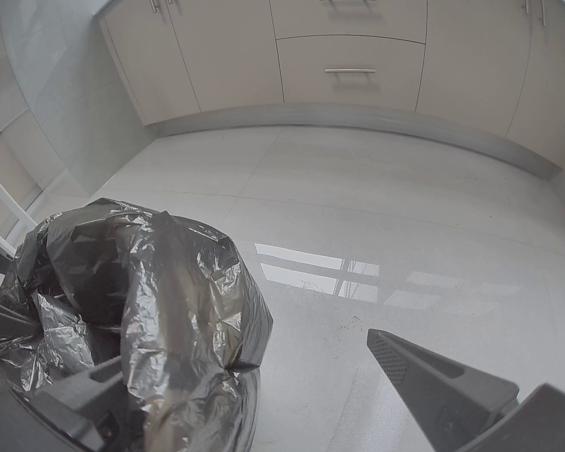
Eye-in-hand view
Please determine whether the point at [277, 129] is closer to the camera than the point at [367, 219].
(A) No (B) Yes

(A) No

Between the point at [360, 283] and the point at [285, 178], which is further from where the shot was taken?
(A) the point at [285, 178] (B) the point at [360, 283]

(A) the point at [285, 178]

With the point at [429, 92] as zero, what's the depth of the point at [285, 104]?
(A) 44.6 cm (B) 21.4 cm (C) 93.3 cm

(B) 21.4 cm

